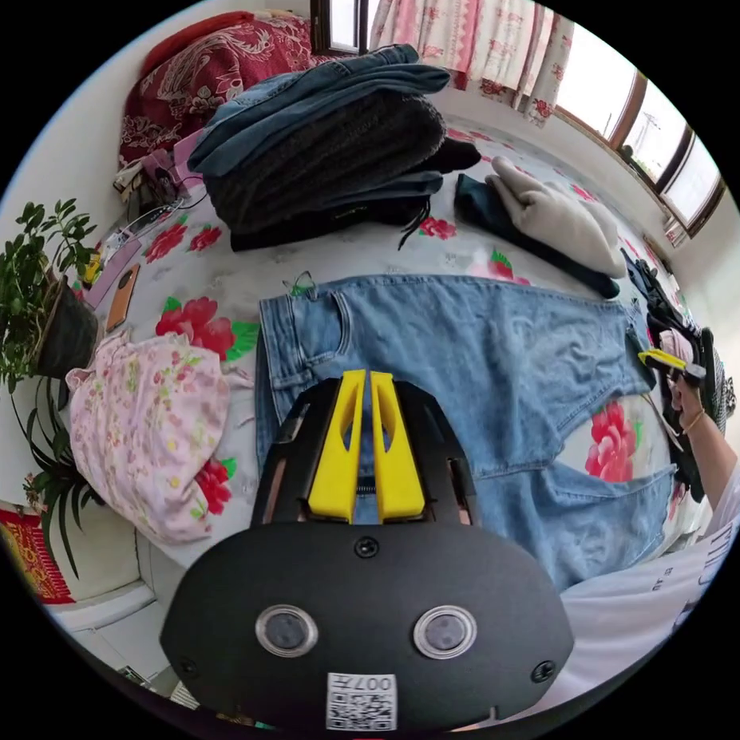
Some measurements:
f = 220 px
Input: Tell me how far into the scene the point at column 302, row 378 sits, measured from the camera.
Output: Roughly 8.9 inches.
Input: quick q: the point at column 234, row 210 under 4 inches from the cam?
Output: no
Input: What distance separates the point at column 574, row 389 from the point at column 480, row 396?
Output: Approximately 7.9 inches.
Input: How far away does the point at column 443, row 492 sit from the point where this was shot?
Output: Depth: 2.5 inches.
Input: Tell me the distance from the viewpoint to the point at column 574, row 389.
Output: It's roughly 10.6 inches from the lens.
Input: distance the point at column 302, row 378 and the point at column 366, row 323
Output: It's about 3.8 inches.
